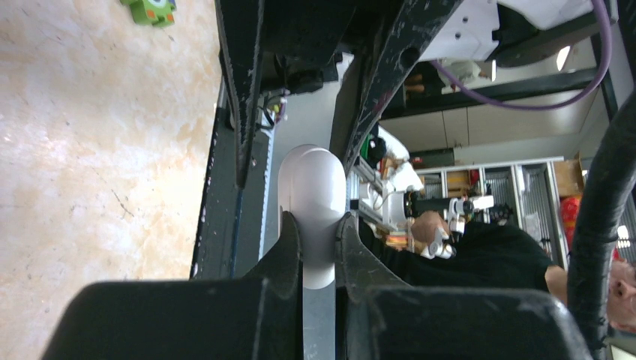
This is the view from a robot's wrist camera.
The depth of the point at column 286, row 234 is 11.6 centimeters.
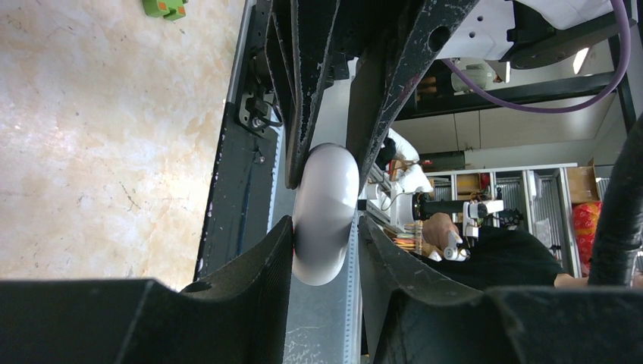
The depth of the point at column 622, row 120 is 371.4 centimeters.
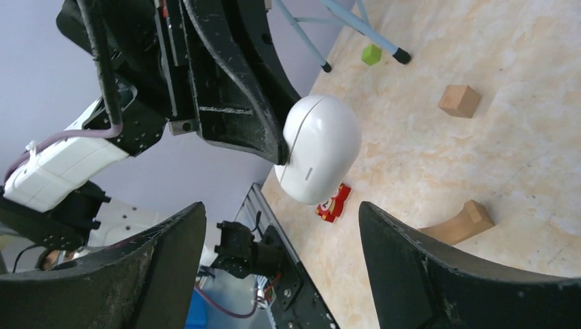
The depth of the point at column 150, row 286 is 8.6 centimeters.
